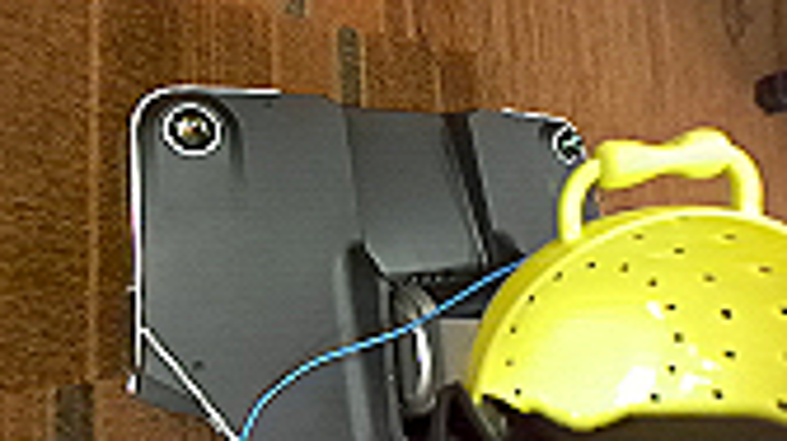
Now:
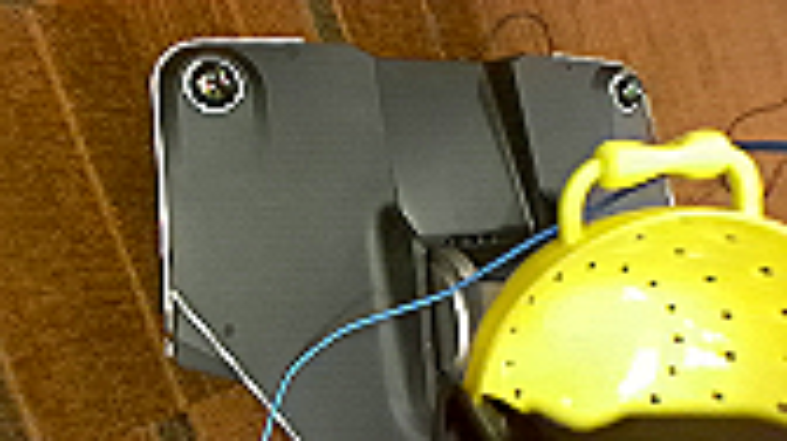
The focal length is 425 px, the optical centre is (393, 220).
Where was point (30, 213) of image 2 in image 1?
[18, 145]
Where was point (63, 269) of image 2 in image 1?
[27, 207]
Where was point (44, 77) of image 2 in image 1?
[84, 34]
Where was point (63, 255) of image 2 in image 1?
[33, 193]
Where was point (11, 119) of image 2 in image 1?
[38, 59]
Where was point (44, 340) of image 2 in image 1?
out of view
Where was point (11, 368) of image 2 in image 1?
out of view
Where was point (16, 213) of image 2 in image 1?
[5, 141]
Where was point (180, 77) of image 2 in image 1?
moved
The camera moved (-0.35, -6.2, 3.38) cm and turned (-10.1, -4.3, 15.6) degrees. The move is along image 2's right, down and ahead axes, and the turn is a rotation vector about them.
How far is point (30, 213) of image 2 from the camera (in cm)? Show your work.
Match in image 1: (18, 145)
Lens distortion: small
With the camera's turn undone = (18, 145) rotated by (10.1, 4.3, -15.6) degrees = (47, 171)
Parallax in y = 171 - 213 = -42 px
Pixels from centre = 171 - 220 = -49 px
Depth = (focal length * move down - pixels from centre * move ahead) / parallax = (425 * (-6.2) - (-49) * 3.38) / (-42) = (-2635 - (-165.62)) / (-42) = -2469.38 / (-42) = 58.8 cm
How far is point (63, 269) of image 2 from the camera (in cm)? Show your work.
Match in image 1: (27, 207)
Lens distortion: small
With the camera's turn undone = (27, 207) rotated by (10.1, 4.3, -15.6) degrees = (78, 225)
Parallax in y = 225 - 269 = -44 px
Pixels from centre = 225 - 220 = 5 px
Depth = (focal length * move down - pixels from centre * move ahead) / parallax = (425 * (-6.2) - 5 * 3.38) / (-44) = (-2635 - 16.9) / (-44) = -2651.9 / (-44) = 60.3 cm
